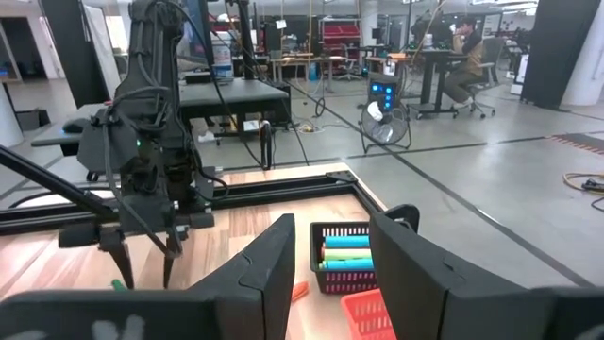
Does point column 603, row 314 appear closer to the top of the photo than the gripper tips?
No
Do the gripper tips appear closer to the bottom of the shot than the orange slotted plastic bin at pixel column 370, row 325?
No
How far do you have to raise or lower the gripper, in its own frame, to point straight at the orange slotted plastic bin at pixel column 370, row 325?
Down: 234 mm
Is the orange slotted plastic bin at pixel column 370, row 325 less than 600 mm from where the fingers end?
Yes
